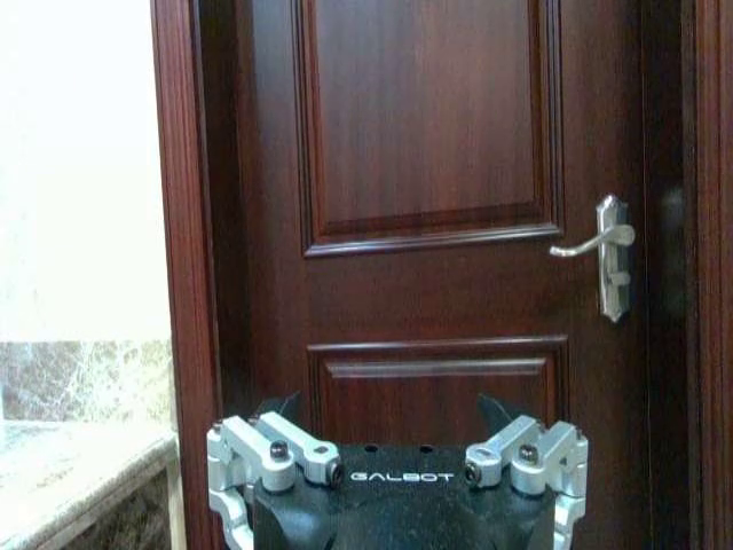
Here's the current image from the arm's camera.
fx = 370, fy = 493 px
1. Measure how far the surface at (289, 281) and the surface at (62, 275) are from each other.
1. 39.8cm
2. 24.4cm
1
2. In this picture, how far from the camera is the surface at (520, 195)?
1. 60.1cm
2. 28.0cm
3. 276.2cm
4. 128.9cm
1
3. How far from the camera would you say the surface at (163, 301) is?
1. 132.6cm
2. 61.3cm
2
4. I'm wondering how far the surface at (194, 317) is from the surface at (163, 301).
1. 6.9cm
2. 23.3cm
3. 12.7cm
1
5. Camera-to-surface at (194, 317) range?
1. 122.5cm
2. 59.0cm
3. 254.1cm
2
